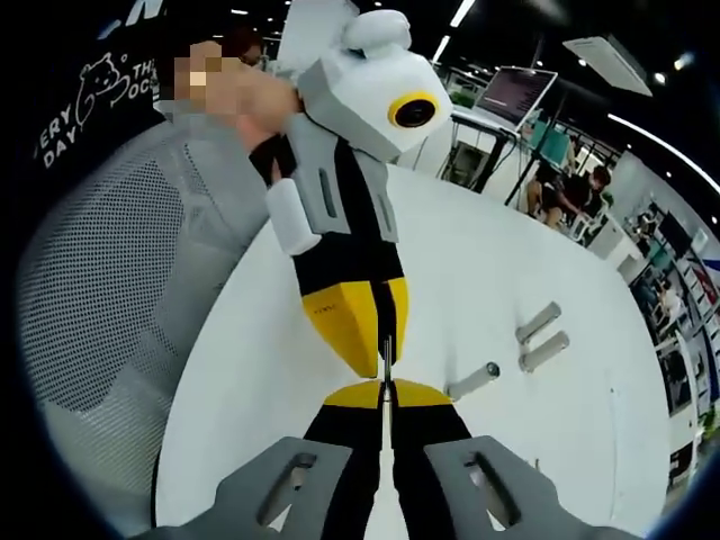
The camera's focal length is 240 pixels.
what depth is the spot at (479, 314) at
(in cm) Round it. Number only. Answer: 26
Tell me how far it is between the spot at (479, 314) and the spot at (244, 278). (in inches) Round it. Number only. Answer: 10
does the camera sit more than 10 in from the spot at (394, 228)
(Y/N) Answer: N
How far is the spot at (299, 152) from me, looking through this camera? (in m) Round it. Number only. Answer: 0.09
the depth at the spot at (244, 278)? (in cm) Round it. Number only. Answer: 22
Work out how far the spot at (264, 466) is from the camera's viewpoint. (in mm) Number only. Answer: 43
